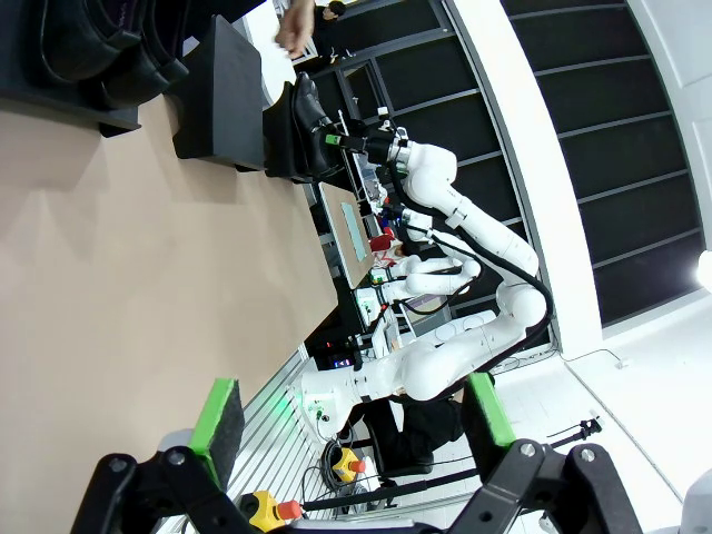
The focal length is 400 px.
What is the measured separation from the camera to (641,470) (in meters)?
2.055

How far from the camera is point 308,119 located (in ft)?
3.218

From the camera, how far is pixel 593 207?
13.372ft

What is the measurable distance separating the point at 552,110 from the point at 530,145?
0.522 m

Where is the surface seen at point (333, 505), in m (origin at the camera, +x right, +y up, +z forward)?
(-0.047, -0.496, 0.763)

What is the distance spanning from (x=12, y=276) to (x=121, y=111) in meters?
0.198

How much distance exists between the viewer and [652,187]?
3.847 meters

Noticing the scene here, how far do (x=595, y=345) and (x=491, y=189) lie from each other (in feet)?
7.515

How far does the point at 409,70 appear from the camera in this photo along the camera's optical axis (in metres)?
4.438

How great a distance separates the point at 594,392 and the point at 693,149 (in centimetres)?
314.5

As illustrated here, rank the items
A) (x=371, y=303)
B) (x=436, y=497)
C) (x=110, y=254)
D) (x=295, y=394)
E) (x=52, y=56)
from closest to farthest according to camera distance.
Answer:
(x=52, y=56)
(x=110, y=254)
(x=295, y=394)
(x=371, y=303)
(x=436, y=497)

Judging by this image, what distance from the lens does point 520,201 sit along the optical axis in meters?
4.415

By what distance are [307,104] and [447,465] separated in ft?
9.157

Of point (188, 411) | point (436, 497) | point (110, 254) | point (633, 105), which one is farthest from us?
point (633, 105)

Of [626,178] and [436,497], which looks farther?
[626,178]

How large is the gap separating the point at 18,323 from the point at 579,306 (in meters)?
4.937

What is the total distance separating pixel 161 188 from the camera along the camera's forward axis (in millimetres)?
498

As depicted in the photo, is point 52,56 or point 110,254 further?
point 110,254

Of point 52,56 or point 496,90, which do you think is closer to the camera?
point 52,56

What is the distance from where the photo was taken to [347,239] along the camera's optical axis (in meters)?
2.318

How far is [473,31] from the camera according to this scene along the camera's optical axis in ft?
12.910

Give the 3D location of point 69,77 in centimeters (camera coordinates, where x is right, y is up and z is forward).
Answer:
(-22.0, 15.1, 22.8)

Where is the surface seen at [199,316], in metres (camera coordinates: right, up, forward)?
(-0.210, -0.058, 0.514)
